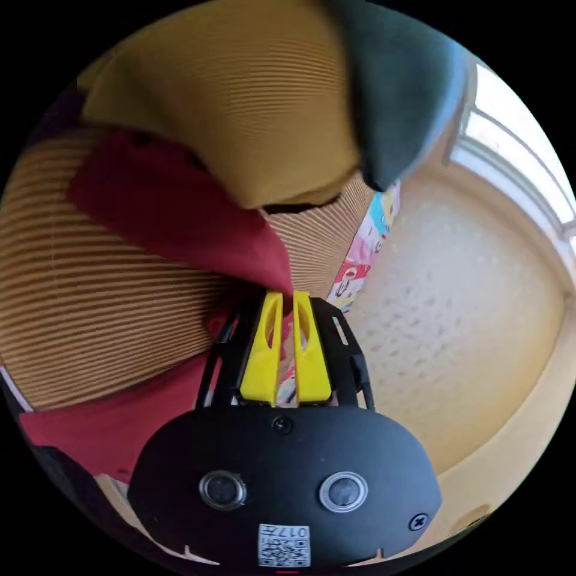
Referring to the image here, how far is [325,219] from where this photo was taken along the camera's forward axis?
0.367 m
